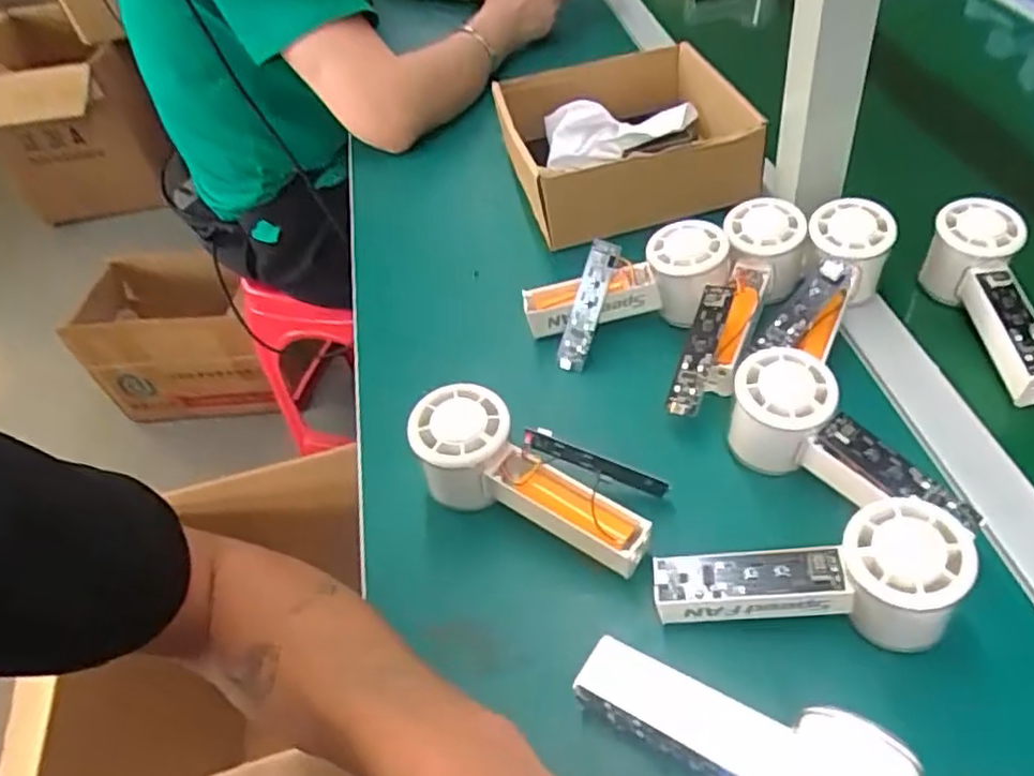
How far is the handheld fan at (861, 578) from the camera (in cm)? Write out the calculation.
Opposite edges: (653, 573), (977, 573)
Real size ≈ 16.5 cm
Size in pixels = 977 - 653 = 324 px
Focal length ≈ 730 px
Distance from the camera = focal length · real size / size in pixels = 730 · 16.5 / 324 = 37.2 cm
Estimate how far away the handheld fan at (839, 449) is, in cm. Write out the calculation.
Opposite edges: (728, 426), (981, 515)
Real size ≈ 15.0 cm
Size in pixels = √((981 - 728)² + (515 - 426)²) = 268 px
Distance from the camera = focal length · real size / size in pixels = 730 · 15.0 / 268 = 40.9 cm
